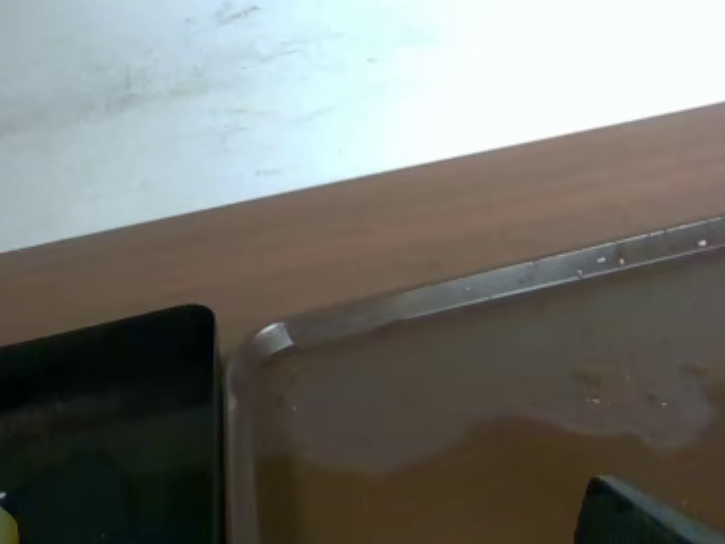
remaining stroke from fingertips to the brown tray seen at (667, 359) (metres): 0.21
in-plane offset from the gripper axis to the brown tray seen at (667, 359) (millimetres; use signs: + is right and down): [205, 103]
